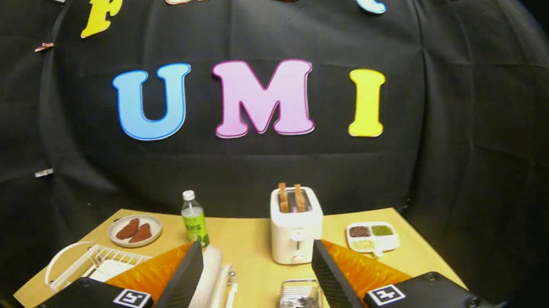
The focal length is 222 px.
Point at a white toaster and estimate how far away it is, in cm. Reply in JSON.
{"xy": [296, 226], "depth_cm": 44.9}
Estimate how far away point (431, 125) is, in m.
0.77
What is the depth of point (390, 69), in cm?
74.7
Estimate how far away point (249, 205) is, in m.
0.81
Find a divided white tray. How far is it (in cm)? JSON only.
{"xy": [373, 236], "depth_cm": 54.7}
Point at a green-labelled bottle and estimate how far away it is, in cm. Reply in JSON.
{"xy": [194, 219], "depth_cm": 51.7}
